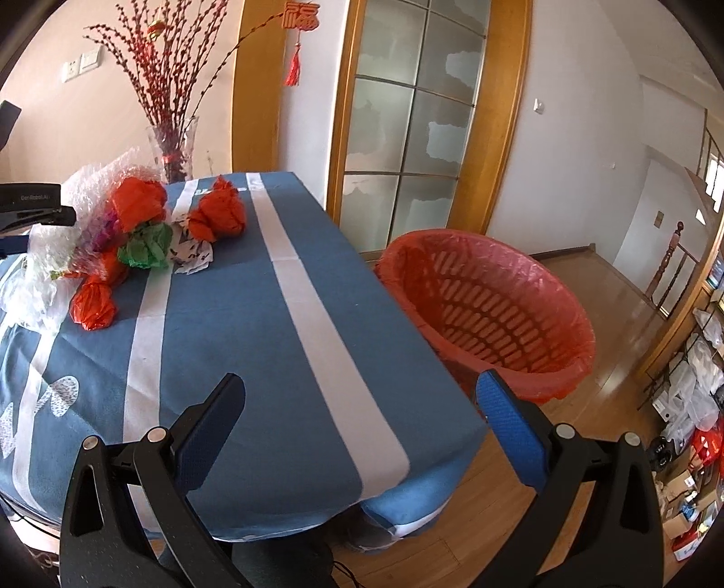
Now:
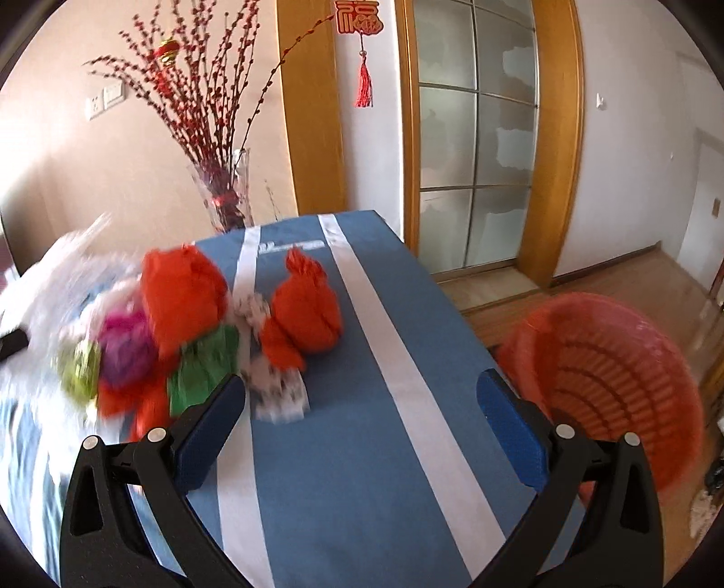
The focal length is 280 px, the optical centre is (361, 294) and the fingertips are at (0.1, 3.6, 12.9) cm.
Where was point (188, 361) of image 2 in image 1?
[135, 239]
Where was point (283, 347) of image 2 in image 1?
[201, 225]
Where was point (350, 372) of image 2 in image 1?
[246, 250]
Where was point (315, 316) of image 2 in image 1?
[227, 209]
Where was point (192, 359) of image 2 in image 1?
[138, 238]
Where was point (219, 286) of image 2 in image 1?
[163, 194]
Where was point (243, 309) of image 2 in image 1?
[178, 220]
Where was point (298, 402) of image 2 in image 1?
[206, 259]
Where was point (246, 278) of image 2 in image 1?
[183, 207]
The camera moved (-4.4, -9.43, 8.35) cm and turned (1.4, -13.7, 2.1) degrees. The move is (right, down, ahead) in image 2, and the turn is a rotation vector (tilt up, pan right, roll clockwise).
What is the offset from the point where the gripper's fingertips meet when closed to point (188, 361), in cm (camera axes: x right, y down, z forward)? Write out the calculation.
In image 1: (135, 239)
Lens distortion: too large to triangulate
Depth: about 17.5 cm
Right of the camera: about -12.9 cm
Down from the camera: about 5.0 cm
From the fingertips = (right, down, depth) - fingertips = (-12.9, 5.0, 17.5) - (0.1, 3.6, 12.9) = (-13.0, 1.4, 4.6) cm
Between the fingers? no
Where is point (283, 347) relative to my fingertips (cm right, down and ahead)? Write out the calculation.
In image 1: (201, 225)
Lens distortion: too large to triangulate
Depth: about 18.9 cm
Right of the camera: about -5.5 cm
Down from the camera: about 3.7 cm
From the fingertips = (right, down, depth) - fingertips = (-5.5, 3.7, 18.9) - (0.1, 3.6, 12.9) = (-5.6, 0.1, 6.0) cm
Between the fingers? no
